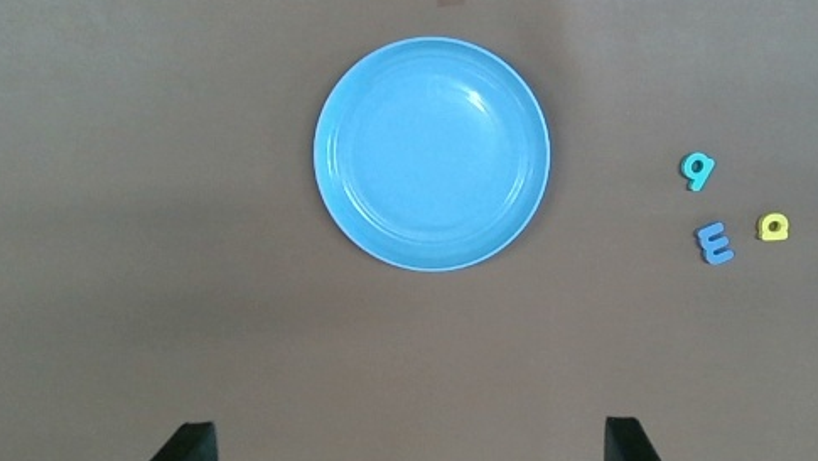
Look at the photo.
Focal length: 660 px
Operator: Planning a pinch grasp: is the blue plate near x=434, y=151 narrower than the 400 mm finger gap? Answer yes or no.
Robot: yes
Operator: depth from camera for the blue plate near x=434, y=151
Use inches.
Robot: approx. 22.4 in
